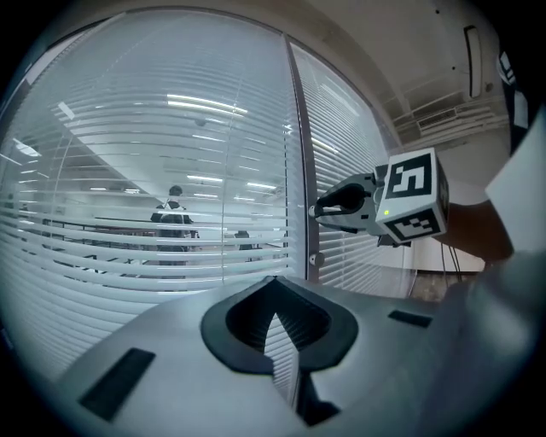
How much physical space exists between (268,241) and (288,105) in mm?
367

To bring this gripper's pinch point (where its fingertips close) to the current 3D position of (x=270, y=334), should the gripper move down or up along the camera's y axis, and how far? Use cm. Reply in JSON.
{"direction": "down", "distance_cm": 17.1}

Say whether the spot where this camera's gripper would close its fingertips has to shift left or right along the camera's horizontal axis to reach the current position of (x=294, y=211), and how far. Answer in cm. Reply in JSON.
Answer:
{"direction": "right", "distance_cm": 3.4}

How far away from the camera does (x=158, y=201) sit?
0.482ft

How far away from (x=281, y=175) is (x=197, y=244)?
0.197 metres

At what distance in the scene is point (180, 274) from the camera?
152 millimetres

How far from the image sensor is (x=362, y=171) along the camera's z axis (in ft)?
1.534

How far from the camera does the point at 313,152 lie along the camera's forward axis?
0.287 m

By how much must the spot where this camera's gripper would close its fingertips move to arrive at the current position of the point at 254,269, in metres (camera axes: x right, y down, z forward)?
(-0.041, 0.034, 0.098)

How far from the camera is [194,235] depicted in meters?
0.170

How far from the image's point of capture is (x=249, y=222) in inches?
8.41

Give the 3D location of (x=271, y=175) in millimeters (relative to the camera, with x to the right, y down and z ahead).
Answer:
(-4, -83, 244)

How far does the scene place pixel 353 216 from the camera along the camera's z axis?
0.546 ft

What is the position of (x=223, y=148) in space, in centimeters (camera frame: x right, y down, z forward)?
(-8.9, -12.1, 20.2)

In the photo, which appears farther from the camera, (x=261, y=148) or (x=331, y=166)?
(x=331, y=166)

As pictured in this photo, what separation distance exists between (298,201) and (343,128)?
1.503 feet

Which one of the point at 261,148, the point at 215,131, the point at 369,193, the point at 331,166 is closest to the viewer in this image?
the point at 369,193

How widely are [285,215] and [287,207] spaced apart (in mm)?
16

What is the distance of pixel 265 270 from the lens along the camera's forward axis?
0.217 meters

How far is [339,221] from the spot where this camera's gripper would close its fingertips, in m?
0.126

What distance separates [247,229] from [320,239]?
0.177 m

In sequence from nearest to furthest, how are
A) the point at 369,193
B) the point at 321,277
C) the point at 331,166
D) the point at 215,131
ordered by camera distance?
the point at 369,193, the point at 215,131, the point at 321,277, the point at 331,166

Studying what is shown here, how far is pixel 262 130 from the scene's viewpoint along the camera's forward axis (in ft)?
0.802

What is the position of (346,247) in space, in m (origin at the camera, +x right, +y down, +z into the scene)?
(0.222, 0.092, 0.357)

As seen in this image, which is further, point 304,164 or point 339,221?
point 304,164

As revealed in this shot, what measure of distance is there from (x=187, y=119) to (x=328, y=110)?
0.511 m
